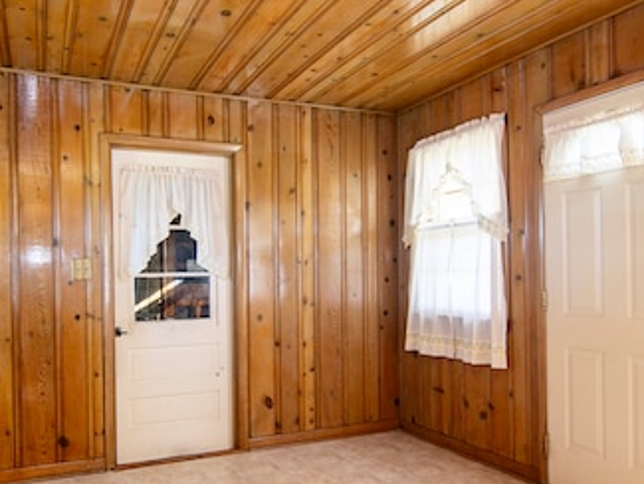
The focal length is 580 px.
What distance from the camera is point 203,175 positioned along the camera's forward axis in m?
4.25

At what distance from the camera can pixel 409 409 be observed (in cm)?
472

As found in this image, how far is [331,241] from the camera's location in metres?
4.67

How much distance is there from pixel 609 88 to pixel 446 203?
1341 mm

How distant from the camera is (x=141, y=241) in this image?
4008 millimetres

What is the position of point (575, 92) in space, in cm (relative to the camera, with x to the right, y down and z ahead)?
(141, -83, 340)

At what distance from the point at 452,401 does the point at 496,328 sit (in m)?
0.78

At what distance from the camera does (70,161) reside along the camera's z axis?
3.80 metres

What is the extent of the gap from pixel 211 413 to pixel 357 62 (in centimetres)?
265

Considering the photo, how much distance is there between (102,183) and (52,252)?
57 centimetres

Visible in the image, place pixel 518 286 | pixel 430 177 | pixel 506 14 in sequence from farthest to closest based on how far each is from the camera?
pixel 430 177, pixel 518 286, pixel 506 14

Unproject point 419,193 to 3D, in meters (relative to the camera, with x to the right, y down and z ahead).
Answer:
(0.73, -0.36, 4.53)

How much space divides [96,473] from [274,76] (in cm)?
292

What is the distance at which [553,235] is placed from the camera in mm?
3503

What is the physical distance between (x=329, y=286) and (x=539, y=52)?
218cm

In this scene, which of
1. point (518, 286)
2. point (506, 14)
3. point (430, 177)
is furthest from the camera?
point (430, 177)

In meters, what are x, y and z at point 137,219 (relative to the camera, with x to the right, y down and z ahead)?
(-1.30, -0.15, 4.01)

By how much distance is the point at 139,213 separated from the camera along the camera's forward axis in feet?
13.2

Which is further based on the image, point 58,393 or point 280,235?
point 280,235

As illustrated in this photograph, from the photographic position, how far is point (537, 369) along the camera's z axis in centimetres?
358

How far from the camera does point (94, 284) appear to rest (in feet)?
12.5

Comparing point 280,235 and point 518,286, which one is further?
point 280,235

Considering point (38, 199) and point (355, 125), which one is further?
point (355, 125)
